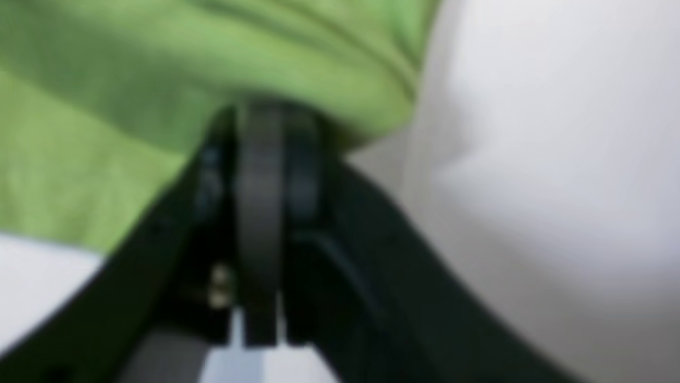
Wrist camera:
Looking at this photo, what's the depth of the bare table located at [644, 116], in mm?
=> Roughly 152 mm.
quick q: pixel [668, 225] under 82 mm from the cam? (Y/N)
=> N.
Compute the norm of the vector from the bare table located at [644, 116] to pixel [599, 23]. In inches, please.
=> About 1.0 in apart.
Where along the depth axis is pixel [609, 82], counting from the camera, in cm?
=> Around 15.1 cm.
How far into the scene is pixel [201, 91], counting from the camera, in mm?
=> 134 mm, roughly.
